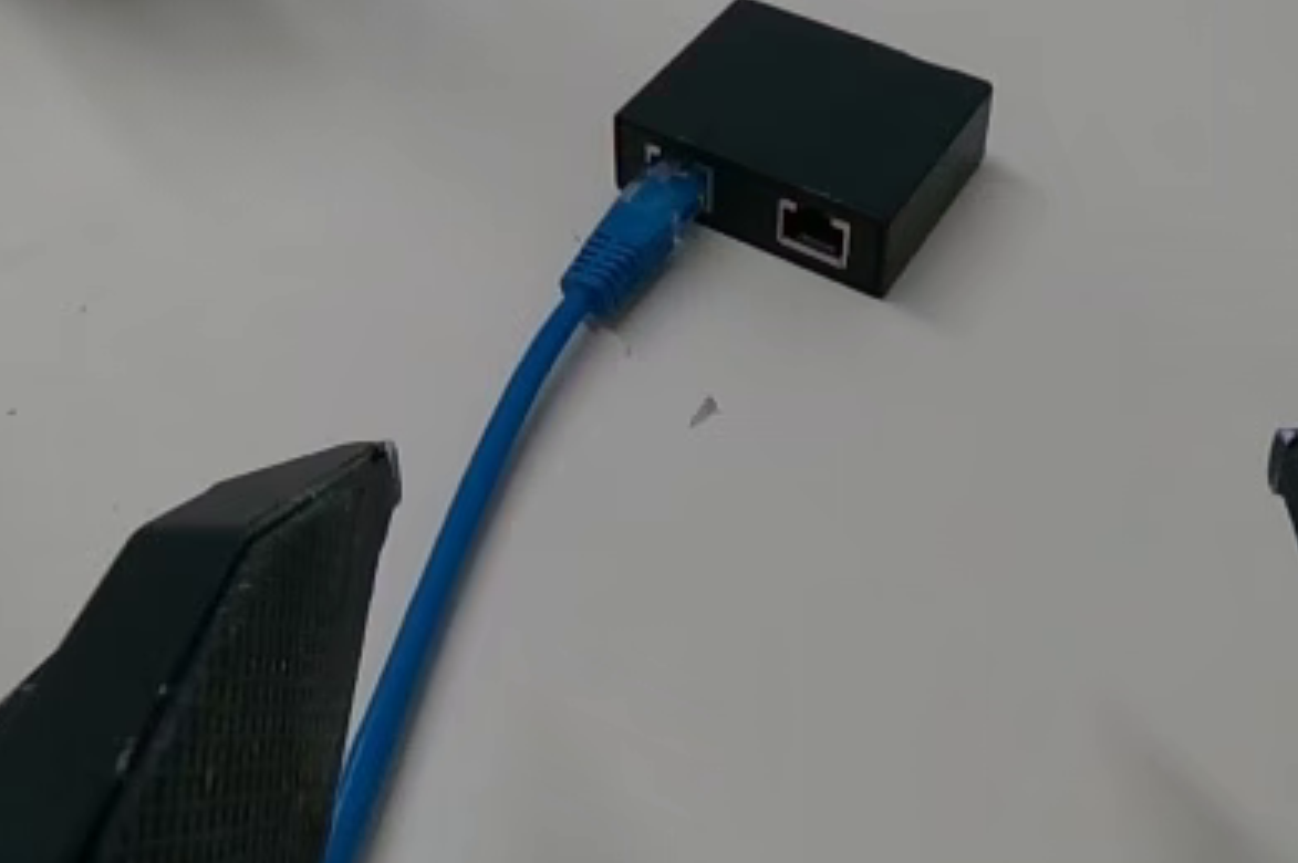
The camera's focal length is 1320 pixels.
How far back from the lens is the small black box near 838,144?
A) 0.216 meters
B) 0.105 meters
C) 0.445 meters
A)
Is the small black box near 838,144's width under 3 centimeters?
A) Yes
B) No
B)
